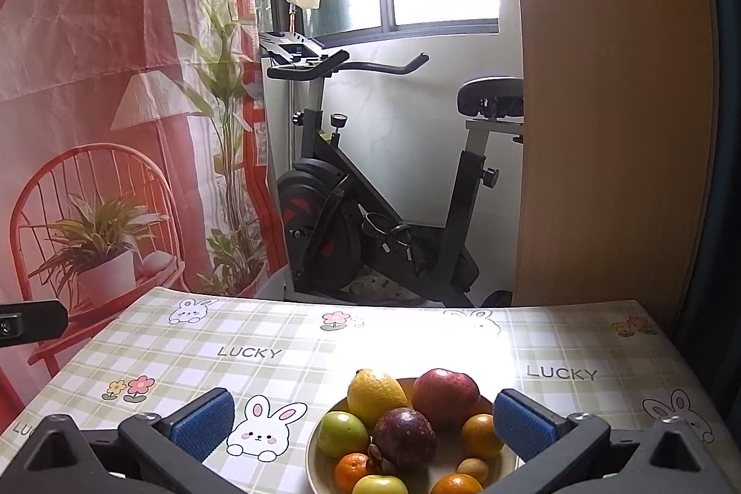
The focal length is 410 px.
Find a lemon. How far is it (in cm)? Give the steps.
Pixel: (377, 397)
Opposite edges: (348, 410), (396, 380)
Size in pixels = sqrt((396 - 348)^2 + (410 - 380)^2) = 57 px
Actual size ≈ 5.4 cm
Depth = focal length * actual size / size in pixels = 410 * 5.4 / 57 = 38.8 cm
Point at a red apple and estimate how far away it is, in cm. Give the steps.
Pixel: (445, 389)
Opposite edges: (423, 374), (467, 418)
Size in pixels = sqrt((467 - 423)^2 + (418 - 374)^2) = 62 px
Actual size ≈ 6.0 cm
Depth = focal length * actual size / size in pixels = 410 * 6.0 / 62 = 39.7 cm
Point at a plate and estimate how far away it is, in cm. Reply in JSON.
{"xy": [313, 464], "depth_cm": 34.7}
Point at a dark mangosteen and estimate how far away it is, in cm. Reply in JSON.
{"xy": [404, 438], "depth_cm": 31.8}
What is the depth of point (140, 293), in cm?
80.4
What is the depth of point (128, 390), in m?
0.474
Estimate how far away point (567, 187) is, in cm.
56.8
